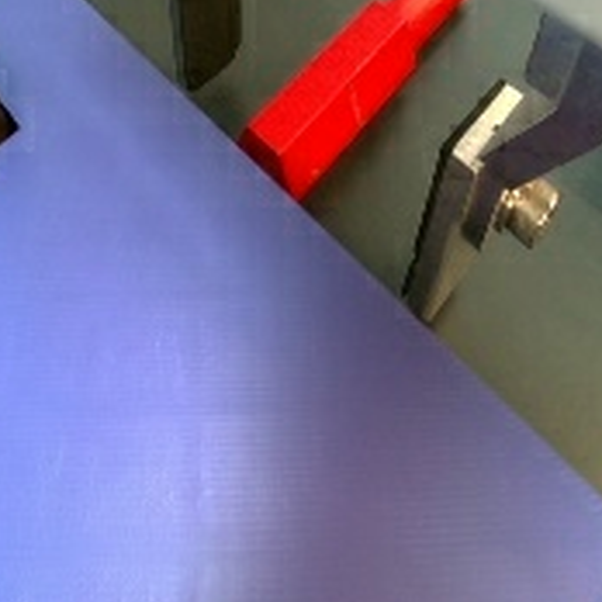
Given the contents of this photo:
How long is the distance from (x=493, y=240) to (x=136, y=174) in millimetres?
101

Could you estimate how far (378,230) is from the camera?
150 mm

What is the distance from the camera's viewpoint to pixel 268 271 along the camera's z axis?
0.079 meters

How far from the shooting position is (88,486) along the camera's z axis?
2.59 inches

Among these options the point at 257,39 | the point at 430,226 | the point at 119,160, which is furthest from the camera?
the point at 257,39

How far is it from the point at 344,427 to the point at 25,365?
43 millimetres

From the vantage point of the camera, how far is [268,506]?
0.215 feet

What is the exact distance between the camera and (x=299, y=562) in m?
0.063

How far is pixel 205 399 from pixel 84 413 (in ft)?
0.052

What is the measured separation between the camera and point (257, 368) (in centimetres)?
7.3

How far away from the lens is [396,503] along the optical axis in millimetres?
66

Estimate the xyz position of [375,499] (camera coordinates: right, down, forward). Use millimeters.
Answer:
(9, 18, 66)

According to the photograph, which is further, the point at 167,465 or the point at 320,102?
the point at 320,102

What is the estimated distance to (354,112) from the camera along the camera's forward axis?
149 mm

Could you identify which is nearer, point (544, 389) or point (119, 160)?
point (119, 160)

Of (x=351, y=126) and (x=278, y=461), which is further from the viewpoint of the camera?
(x=351, y=126)

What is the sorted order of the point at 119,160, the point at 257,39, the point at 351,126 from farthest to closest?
the point at 257,39, the point at 351,126, the point at 119,160

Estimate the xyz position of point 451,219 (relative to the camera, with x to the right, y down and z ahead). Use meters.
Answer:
(0.032, -0.013, 0.116)

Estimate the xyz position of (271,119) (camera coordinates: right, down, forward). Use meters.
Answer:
(-0.008, -0.036, 0.139)

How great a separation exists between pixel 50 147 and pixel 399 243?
0.092 m

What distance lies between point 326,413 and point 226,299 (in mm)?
19

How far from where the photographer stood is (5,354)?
2.85 inches

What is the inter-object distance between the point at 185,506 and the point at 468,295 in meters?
0.098
